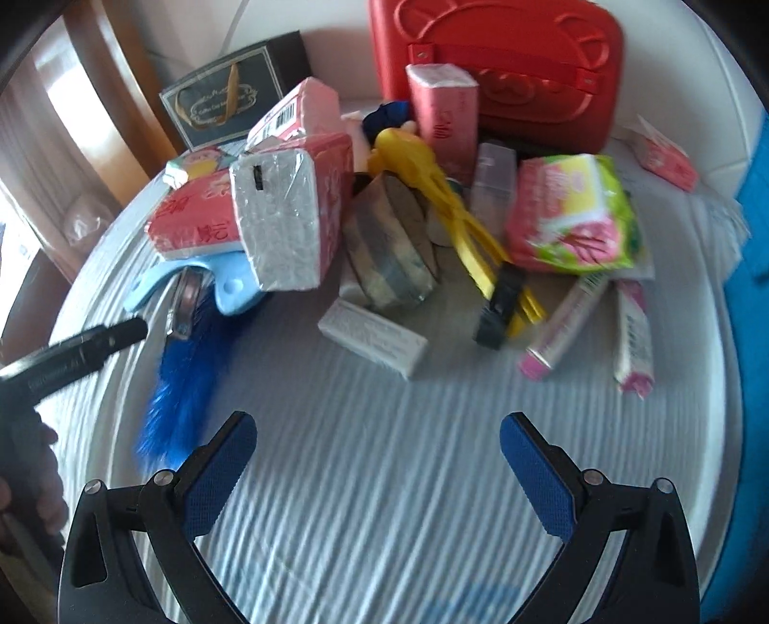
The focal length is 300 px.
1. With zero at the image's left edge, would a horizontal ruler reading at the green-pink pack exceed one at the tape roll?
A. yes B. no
A
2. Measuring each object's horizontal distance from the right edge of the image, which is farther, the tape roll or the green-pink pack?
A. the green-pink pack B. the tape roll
B
